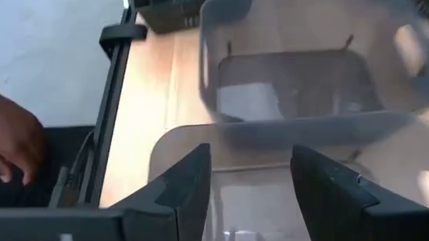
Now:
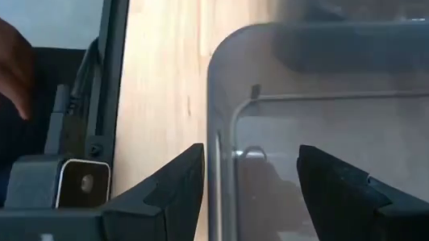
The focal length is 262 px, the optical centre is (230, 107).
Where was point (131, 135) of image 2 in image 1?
[111, 200]
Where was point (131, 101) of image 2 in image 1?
[113, 174]
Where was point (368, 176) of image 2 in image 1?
on the gripper
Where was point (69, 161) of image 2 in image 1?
hidden
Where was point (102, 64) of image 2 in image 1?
[95, 147]
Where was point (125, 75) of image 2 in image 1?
[111, 154]
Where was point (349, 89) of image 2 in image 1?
[273, 158]
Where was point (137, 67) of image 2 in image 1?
[120, 148]
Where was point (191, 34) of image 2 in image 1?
[161, 122]
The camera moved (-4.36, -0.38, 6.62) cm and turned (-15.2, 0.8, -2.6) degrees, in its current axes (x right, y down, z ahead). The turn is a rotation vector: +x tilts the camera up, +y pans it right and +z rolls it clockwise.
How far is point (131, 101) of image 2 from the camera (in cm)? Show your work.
In image 1: (113, 174)
Lens distortion: small
Corrected for the turn = (113, 174) rotated by (15.2, -0.8, 2.6) degrees = (111, 98)
Parallax in x = 111 − 131 = -20 px
Pixels from centre = 111 − 230 = -119 px
Depth = (focal length × move right − pixels from centre × move ahead) ÷ parallax = (262 × (-4.36) − (-119) × 6.62) ÷ (-20) = (-1142.32 − (-787.78)) ÷ (-20) = -354.54 ÷ (-20) = 17.7 cm
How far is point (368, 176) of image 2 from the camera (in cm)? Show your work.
In image 1: it moves with the camera, so can't triangulate
Estimated depth ≈ 7.5 cm
